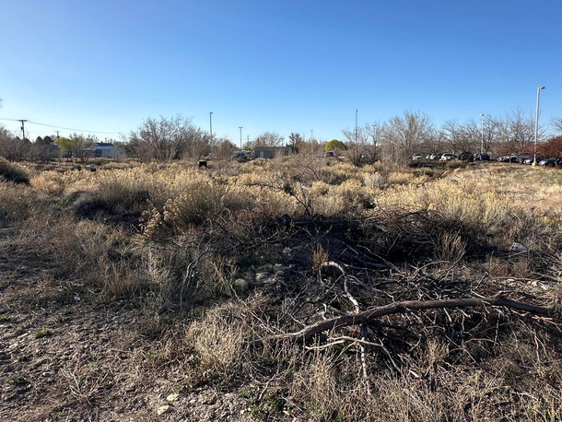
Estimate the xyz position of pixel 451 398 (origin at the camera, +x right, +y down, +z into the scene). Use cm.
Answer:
(108, 117, 235)

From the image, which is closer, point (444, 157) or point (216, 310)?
point (216, 310)

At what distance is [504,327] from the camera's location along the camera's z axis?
3.14 m

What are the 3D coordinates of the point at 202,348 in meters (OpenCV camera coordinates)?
(-0.62, 1.10, 3.14)

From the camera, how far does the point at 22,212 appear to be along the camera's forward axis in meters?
8.81

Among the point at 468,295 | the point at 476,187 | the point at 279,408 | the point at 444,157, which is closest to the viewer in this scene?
the point at 279,408

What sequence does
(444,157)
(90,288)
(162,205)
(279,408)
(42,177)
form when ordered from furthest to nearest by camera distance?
(444,157) > (42,177) > (162,205) > (90,288) > (279,408)

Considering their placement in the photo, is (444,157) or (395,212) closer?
(395,212)

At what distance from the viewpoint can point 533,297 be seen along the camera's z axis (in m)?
3.12

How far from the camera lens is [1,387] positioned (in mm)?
2875

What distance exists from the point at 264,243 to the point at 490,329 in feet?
11.0

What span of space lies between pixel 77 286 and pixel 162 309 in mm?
1425

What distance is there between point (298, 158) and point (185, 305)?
69.8 ft

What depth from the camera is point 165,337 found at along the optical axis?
3.53 meters

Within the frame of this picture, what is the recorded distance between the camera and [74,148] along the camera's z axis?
162 ft

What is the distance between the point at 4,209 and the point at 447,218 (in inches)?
383

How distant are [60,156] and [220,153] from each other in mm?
18656

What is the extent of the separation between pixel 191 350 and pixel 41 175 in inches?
636

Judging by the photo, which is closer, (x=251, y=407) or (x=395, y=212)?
(x=251, y=407)

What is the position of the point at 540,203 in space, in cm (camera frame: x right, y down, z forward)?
(719, -23, 992)

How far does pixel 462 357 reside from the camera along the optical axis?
2882 millimetres

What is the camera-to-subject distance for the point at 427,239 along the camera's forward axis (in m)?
5.50

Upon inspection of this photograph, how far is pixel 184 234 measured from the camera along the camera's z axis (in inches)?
257
